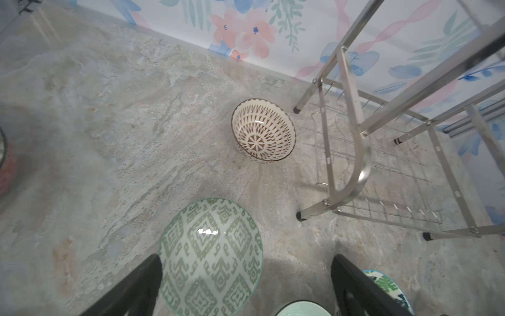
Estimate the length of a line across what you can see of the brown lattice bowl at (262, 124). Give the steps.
True size ≈ 10.3 cm
Edges: (236, 141), (289, 118)
Size in the image = √((289 − 236)² + (141 − 118)²) = 58 px
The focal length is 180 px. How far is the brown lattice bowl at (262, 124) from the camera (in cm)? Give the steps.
Distance from the camera = focal length × true size ÷ size in the image = 180 × 10.3 ÷ 58 = 32.0 cm
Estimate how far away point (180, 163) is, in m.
0.29
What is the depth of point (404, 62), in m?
0.45
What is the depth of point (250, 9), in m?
0.36
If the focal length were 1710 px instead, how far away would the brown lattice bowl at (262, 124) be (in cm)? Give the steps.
Distance from the camera = focal length × true size ÷ size in the image = 1710 × 10.3 ÷ 58 = 303.7 cm
